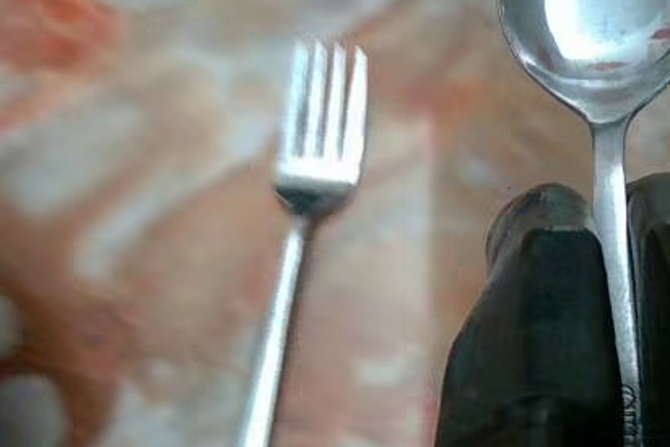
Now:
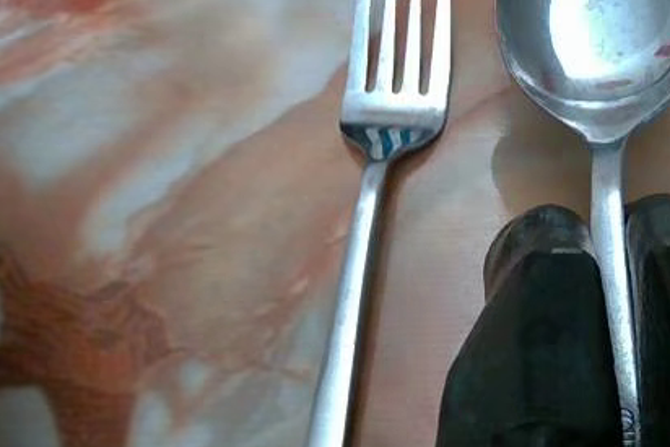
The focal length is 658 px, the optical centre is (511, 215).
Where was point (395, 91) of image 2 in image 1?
[318, 158]
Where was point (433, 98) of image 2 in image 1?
[348, 167]
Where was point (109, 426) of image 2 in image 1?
[99, 404]
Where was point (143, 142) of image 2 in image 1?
[118, 187]
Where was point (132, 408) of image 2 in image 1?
[116, 392]
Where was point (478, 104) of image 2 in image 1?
[381, 171]
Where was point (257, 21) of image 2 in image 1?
[210, 88]
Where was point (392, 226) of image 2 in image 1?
[310, 264]
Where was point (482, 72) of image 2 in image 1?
[385, 144]
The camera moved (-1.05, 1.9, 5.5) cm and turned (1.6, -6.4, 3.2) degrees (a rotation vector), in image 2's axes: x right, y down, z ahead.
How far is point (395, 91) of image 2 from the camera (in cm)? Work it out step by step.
In image 1: (318, 158)
Lens distortion: small
Without the rotation = (318, 158) rotated by (-1.6, 6.4, -3.2) degrees = (394, 186)
Disparity in y = 186 - 91 = 95 px
Pixels from centre = 186 - 215 = -29 px
Depth = (focal length × move down - pixels from centre × move ahead) / disparity = (658 × 1.9 - (-29) × 5.5) / 95 = (1250.2 - (-159.5)) / 95 = 1409.7 / 95 = 14.8 cm
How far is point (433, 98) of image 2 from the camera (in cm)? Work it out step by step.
In image 1: (348, 167)
Lens distortion: small
Without the rotation = (348, 167) rotated by (-1.6, 6.4, -3.2) degrees = (423, 193)
Disparity in y = 193 - 98 = 95 px
Pixels from centre = 193 - 215 = -22 px
Depth = (focal length × move down - pixels from centre × move ahead) / disparity = (658 × 1.9 - (-22) × 5.5) / 95 = (1250.2 - (-121)) / 95 = 1371.2 / 95 = 14.4 cm
